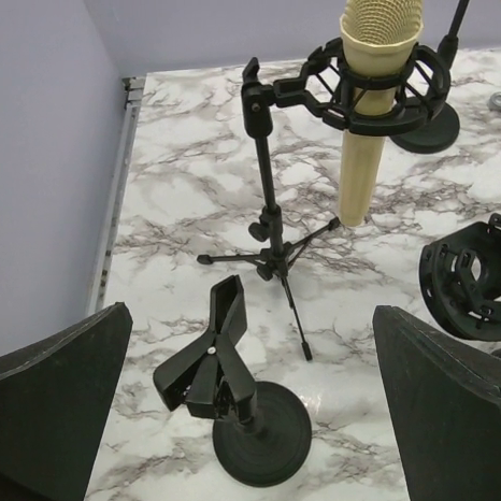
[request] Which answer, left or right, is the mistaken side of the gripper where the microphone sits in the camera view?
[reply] Left.
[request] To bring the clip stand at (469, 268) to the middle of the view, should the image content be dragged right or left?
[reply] Left.
